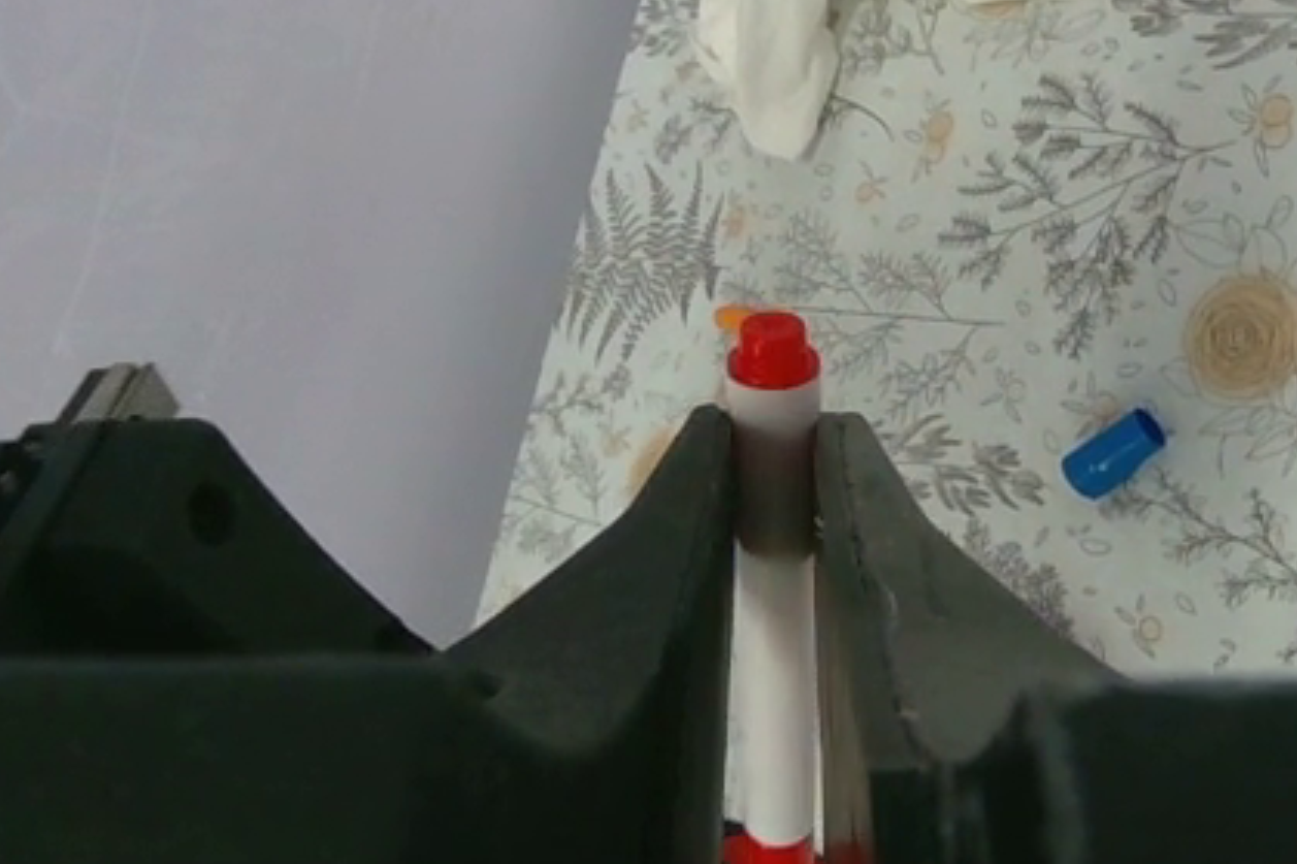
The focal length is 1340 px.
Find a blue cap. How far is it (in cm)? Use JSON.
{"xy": [1125, 444], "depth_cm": 41.3}
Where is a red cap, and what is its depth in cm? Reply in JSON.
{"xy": [769, 360], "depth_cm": 13.7}
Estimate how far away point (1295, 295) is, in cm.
39.7
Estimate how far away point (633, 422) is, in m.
0.618
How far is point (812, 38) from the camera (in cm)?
55.2
